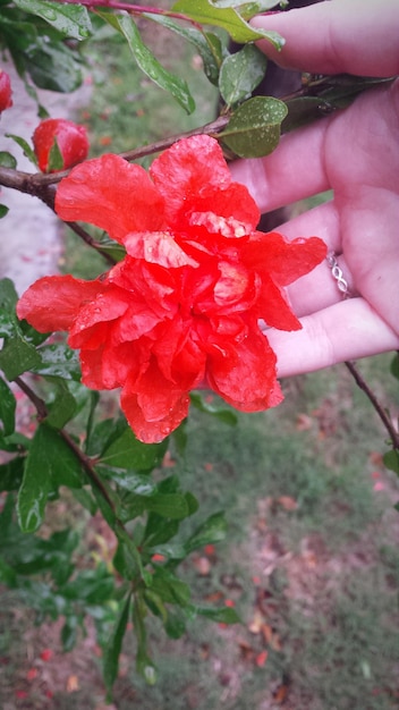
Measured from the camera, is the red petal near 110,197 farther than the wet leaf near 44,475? No.
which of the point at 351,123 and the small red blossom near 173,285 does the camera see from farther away The point at 351,123.
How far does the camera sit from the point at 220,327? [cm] Approximately 19.0 cm.
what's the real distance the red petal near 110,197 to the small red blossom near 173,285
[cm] Approximately 2.1 cm.
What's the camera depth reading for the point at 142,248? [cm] Approximately 18.4 cm.
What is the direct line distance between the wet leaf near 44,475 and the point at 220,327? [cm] Approximately 6.5 cm.
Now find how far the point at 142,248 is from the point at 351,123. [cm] Approximately 8.2 cm.
